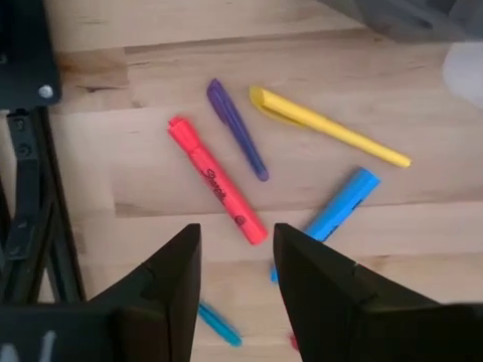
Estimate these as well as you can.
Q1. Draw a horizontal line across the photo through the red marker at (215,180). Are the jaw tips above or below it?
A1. Below.

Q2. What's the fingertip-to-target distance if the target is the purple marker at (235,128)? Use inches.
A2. ~6.3 inches.

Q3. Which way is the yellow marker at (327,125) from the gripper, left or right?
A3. Right.

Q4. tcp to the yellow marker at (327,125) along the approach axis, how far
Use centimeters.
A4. ~15.5 centimeters.

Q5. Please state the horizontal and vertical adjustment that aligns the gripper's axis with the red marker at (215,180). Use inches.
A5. Left: 0.2 inches / down: 1.3 inches.

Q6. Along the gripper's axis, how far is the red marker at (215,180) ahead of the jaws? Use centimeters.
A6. ~15.2 centimeters.

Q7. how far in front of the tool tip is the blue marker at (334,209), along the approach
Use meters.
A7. ~0.141 meters.

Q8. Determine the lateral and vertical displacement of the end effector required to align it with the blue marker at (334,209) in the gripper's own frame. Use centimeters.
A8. Right: 8.9 centimeters / down: 5.3 centimeters.

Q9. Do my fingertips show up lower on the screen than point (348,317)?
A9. No.

